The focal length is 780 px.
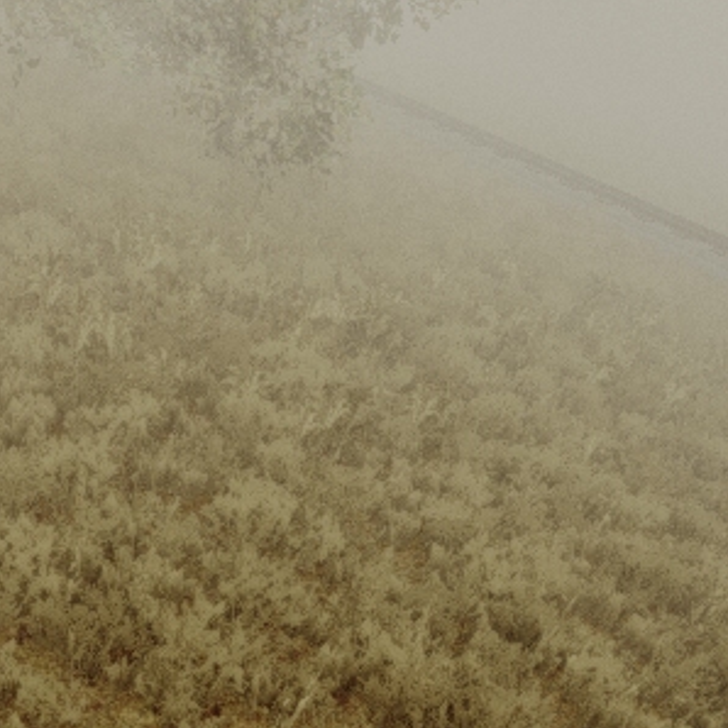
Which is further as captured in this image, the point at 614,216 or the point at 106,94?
the point at 614,216

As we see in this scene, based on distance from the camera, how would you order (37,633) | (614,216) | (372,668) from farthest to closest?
(614,216), (372,668), (37,633)

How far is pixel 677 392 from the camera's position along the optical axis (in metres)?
11.2

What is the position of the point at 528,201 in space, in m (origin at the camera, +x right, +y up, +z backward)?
(3.84, 3.70, -21.00)

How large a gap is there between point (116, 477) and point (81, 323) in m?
1.56

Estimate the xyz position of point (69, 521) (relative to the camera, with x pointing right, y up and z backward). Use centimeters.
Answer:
(-218, -116, -544)

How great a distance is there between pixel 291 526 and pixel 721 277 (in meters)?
17.7

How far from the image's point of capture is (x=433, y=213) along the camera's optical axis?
1633cm

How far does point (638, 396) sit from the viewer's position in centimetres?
1111

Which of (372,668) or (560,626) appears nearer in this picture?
(372,668)

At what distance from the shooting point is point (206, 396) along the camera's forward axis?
291 inches

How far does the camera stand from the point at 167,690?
4116 mm

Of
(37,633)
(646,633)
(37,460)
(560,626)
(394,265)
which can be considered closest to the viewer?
(37,633)

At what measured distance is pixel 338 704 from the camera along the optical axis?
481 centimetres

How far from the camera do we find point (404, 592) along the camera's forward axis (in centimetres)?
551

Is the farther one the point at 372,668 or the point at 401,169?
the point at 401,169

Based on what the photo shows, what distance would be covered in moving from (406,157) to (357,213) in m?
6.78

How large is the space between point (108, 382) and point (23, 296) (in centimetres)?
162

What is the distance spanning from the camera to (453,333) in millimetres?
10420

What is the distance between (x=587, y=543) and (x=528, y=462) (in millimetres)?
1002

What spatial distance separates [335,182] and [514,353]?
6.24 meters

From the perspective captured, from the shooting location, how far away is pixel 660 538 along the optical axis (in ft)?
28.2
